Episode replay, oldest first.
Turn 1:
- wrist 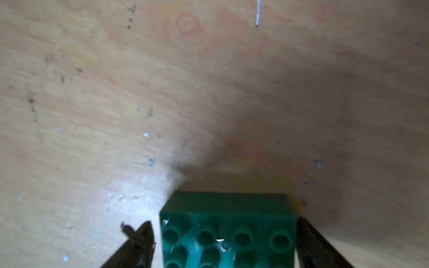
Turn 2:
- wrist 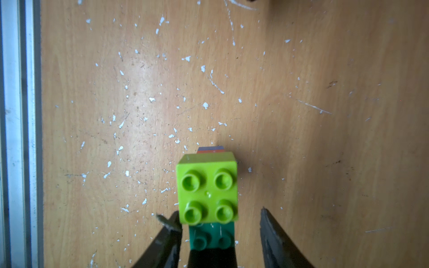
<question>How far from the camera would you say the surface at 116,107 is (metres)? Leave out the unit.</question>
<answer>0.220</answer>
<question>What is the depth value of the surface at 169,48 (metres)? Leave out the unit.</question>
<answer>0.213</answer>
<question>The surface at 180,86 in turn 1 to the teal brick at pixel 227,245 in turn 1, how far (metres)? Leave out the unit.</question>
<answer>0.074</answer>
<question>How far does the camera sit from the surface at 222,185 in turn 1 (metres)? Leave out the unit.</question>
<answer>0.096</answer>
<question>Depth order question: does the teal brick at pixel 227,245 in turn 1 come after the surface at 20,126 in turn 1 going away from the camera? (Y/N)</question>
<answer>N</answer>
